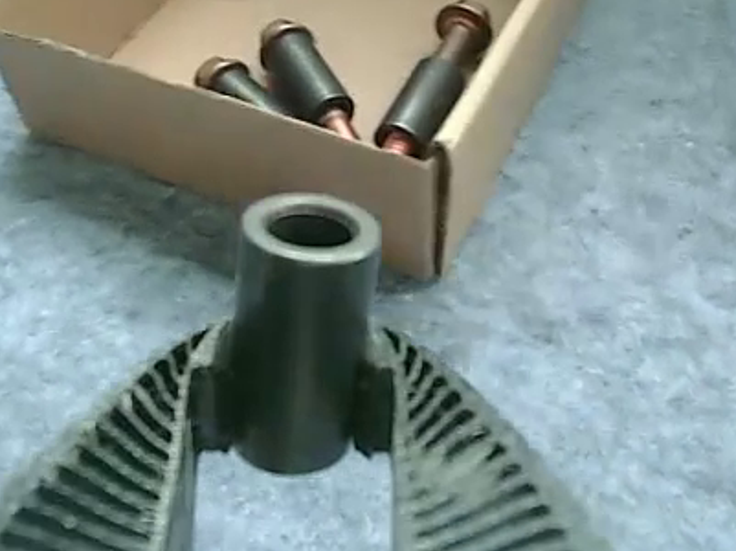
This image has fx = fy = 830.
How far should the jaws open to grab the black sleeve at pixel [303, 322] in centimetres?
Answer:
1.8 centimeters
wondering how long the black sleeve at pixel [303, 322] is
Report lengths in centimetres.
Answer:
3.7 centimeters
